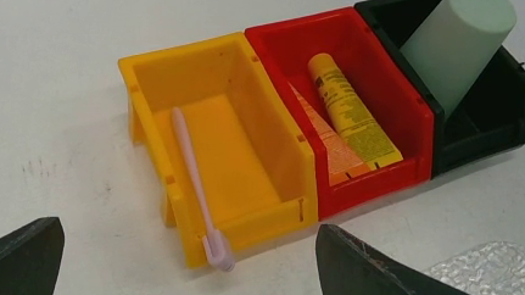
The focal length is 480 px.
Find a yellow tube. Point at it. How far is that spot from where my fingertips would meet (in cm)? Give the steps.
Where the fingertips would meet: pixel (187, 232), depth ≈ 14.9 cm
Yellow tube: pixel (356, 123), depth ≈ 44.5 cm
Ahead = object depth − fingertip depth = 44.5 − 14.9 = 29.6 cm
Right of the fingertips ≈ 14.7 cm
Down from the fingertips ≈ -6.7 cm
Straight-line distance = √(ahead² + right² + down²) = √(29.6² + 14.7² + (-6.7)²) = 33.7 cm
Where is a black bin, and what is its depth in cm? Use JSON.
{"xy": [489, 123], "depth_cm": 49.8}
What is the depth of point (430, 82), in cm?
44.7
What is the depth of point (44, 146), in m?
0.447
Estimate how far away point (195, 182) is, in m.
0.402
